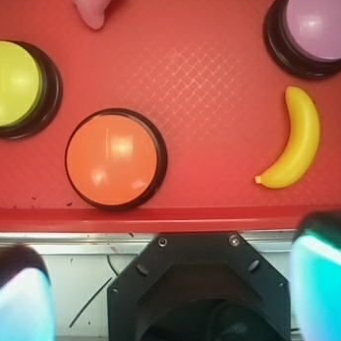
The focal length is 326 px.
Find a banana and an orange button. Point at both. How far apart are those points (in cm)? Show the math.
Banana: pixel (297, 140), depth ≈ 27.2 cm
Orange button: pixel (112, 157), depth ≈ 25.6 cm
Offset in the image plane ≈ 15.3 cm
Depth offset = 27.2 - 25.6 = 1.6 cm
Straight-line distance = √(offset in the image plane² + depth offset²) = √(15.3² + 1.6²) = 15.4 cm
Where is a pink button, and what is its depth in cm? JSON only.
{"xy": [322, 23], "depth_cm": 26.1}
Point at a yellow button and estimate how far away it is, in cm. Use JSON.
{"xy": [1, 84], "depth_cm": 26.0}
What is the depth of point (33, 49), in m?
0.278
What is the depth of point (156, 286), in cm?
25.6
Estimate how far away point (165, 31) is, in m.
0.297
